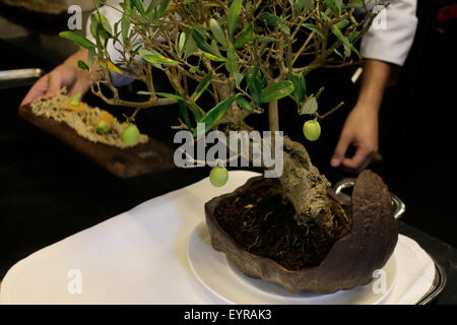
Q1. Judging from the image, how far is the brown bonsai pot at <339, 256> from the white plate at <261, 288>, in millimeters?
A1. Just about 147 mm.

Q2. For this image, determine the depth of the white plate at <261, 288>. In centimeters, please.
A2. It's roughly 105 cm from the lens.

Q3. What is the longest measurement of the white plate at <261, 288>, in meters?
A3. It measures roughly 0.29 m.

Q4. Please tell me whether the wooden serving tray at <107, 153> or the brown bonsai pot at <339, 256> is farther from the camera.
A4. The wooden serving tray is more distant.

